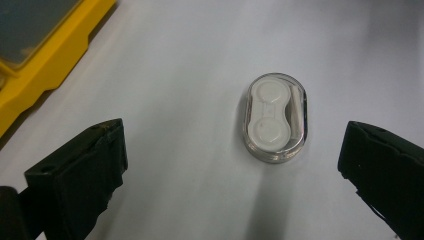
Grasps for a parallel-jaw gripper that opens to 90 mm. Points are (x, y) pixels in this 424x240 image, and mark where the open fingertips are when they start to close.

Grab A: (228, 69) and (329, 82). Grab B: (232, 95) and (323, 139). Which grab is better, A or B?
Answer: B

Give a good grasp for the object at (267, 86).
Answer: [[228, 114], [321, 125]]

